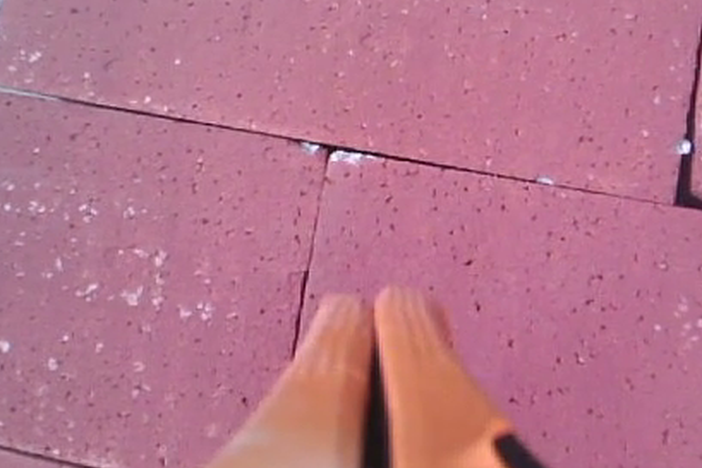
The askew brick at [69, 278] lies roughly 20 cm from the fingertips.
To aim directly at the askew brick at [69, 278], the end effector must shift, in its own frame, down.
